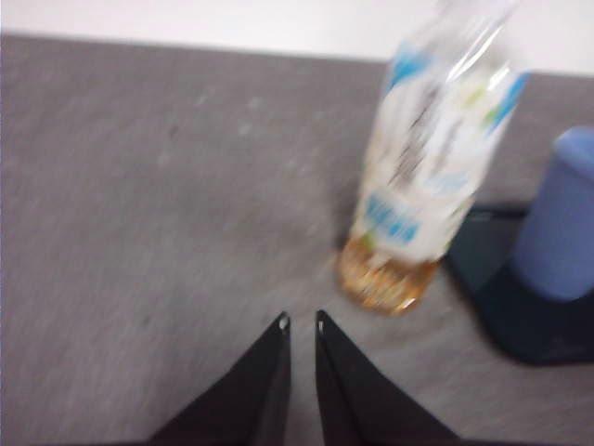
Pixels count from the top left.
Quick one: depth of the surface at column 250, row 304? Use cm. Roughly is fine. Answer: 28 cm
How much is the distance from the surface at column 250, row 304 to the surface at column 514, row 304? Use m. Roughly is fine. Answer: 0.19 m
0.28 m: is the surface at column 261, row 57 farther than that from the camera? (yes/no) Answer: yes
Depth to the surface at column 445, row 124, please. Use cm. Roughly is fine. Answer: 19 cm
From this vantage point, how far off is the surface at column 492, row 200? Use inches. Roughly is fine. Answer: 17 in
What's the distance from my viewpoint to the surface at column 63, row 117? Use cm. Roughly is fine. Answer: 43 cm
